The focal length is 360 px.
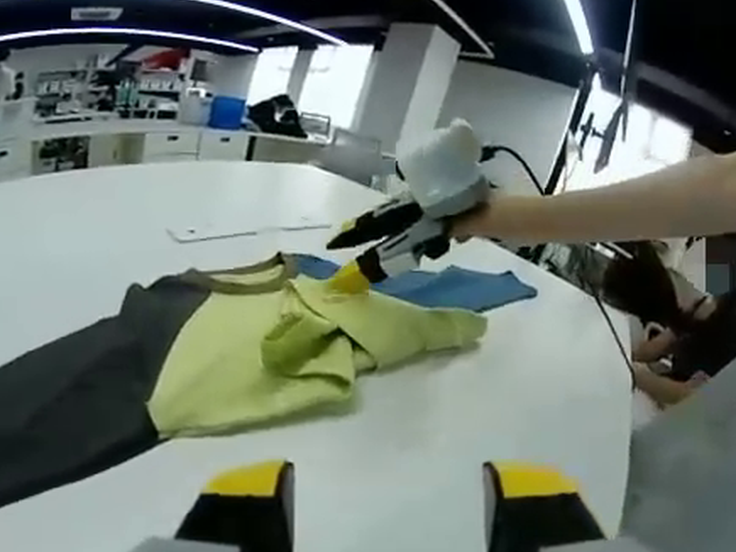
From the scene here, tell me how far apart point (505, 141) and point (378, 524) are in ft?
17.160

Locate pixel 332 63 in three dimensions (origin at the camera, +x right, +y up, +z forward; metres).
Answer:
(-0.639, 3.654, 5.323)

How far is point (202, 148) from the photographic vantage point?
2146mm

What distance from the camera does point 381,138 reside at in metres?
4.408

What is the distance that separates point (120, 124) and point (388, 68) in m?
3.399

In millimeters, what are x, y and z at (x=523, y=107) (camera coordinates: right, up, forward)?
(2173, 2481, 4379)

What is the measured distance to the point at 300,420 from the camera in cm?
22.6

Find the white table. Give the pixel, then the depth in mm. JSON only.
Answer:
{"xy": [384, 408], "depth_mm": 258}

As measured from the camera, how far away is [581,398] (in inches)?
13.10

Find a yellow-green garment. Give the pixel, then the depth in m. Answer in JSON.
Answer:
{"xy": [252, 361], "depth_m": 0.256}

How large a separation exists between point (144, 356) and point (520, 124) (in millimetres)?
5306

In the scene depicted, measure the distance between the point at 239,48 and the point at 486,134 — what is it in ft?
17.255

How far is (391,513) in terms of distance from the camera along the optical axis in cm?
17.3

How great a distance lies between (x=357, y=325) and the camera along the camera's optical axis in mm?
313

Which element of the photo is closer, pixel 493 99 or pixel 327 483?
pixel 327 483

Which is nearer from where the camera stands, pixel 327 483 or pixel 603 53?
pixel 327 483

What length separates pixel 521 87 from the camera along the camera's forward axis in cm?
432.8

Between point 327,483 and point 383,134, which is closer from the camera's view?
point 327,483

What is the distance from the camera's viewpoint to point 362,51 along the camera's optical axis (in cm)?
500.4
